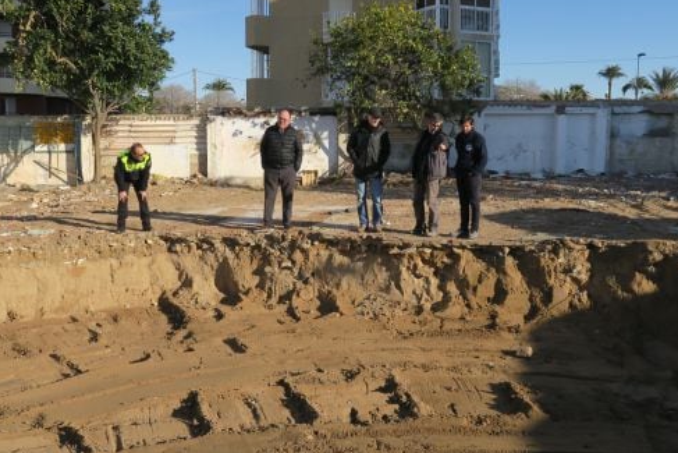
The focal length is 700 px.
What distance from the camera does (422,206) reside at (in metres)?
9.17

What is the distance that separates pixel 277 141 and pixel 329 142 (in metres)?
10.5

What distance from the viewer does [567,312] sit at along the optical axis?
25.9 ft

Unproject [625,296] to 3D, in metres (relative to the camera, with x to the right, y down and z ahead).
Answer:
(3.19, 0.77, 7.91)

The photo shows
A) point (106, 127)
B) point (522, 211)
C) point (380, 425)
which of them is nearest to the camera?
point (380, 425)

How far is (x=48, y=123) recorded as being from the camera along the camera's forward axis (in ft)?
58.0

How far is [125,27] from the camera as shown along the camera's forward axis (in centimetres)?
1658

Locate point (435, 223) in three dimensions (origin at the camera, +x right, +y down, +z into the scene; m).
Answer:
(1.24, -0.04, 9.08)

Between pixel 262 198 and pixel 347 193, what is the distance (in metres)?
2.39

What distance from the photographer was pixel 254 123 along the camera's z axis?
18.4m

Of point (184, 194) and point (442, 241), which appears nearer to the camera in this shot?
point (442, 241)

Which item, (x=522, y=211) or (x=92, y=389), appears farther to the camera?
(x=522, y=211)

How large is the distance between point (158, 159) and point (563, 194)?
1002 cm

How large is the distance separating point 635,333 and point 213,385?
15.0 feet

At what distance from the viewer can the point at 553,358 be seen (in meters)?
7.20

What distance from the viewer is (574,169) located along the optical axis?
850 inches

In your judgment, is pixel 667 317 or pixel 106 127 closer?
pixel 667 317

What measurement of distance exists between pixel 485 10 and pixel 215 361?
22.4 meters

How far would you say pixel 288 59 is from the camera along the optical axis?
28.0m

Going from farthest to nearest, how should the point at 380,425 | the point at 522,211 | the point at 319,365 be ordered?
the point at 522,211
the point at 319,365
the point at 380,425

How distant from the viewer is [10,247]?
28.1ft

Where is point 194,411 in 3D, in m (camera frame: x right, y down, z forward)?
(-1.26, 1.60, 6.01)

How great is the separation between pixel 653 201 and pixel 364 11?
1003 centimetres
